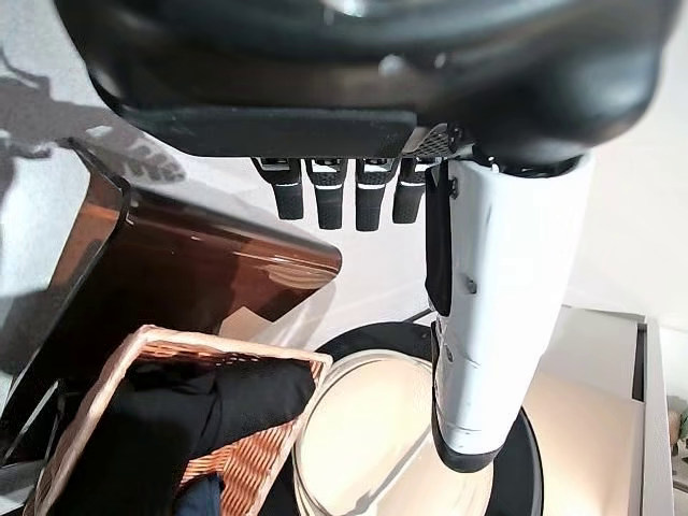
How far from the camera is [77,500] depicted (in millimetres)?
268

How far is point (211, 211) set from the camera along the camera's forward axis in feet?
1.176

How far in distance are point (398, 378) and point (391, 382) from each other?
1.2 centimetres

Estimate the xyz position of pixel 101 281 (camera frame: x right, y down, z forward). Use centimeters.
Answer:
(-25.5, 2.7, 35.3)

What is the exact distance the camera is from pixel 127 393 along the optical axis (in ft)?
0.940

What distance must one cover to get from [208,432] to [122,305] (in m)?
0.182

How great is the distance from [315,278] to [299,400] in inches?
6.68

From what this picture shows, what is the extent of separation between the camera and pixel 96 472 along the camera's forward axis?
27.4 centimetres

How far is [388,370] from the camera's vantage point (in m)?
0.557

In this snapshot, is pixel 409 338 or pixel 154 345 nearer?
pixel 154 345

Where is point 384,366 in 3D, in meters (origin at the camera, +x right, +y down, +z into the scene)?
(0.047, 0.179, 0.561)

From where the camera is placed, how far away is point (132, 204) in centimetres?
29.8

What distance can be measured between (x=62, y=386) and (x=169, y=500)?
0.154 m

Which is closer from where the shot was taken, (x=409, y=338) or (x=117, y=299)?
(x=117, y=299)

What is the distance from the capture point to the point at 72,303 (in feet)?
1.207

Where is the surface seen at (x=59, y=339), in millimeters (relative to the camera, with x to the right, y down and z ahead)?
(-348, 100, 412)

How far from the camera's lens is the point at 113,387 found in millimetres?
277

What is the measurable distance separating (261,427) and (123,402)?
0.153 m

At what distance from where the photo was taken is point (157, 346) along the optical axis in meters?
0.307

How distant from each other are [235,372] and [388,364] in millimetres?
279
